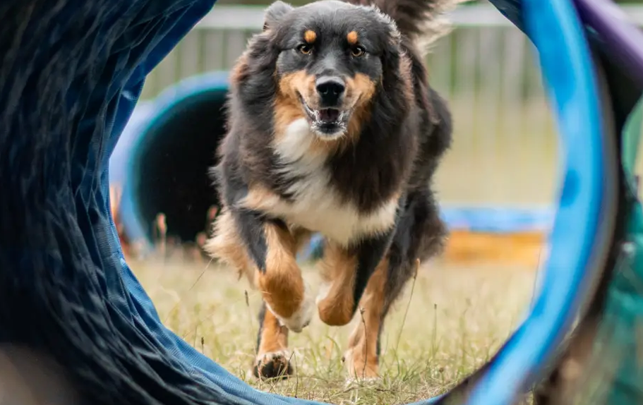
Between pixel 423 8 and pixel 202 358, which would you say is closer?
pixel 202 358

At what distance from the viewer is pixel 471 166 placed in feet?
37.9

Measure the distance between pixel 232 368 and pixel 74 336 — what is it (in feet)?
3.57

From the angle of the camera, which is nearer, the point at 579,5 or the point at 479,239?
the point at 579,5

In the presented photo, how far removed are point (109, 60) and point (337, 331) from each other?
1.80 m

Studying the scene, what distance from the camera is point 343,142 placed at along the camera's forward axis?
17.0 ft

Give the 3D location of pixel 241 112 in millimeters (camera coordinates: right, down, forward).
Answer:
(-299, -334, 5362)

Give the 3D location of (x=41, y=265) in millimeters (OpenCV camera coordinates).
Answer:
(-707, 159, 3652)

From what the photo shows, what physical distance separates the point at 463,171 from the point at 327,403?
770 centimetres

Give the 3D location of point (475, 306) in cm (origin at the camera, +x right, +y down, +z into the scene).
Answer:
(56, 38, 535)

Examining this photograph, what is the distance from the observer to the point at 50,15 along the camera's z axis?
3601 mm

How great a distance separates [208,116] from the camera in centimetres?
719

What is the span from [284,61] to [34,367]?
2044 mm

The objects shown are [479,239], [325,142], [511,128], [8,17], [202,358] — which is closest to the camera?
[8,17]

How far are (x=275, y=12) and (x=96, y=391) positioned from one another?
2.21 m

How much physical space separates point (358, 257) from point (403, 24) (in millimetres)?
994

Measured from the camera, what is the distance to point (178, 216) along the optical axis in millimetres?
7711

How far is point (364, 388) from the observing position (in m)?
4.22

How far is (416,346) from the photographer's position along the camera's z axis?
16.2 feet

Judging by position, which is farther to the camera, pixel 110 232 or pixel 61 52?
pixel 110 232

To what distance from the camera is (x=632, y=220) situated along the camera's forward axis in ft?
9.92

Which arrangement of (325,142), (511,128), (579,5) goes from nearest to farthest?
(579,5) → (325,142) → (511,128)

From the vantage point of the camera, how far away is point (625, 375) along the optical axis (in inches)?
112
